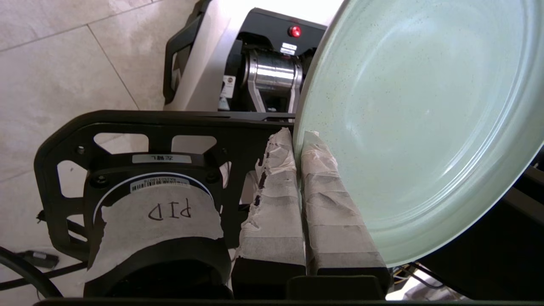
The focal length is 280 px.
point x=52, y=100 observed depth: 79.8 centimetres
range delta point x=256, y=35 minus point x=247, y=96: -11.1 centimetres
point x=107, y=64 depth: 79.9 centimetres
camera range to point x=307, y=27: 69.8 centimetres
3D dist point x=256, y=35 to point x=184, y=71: 19.8 centimetres
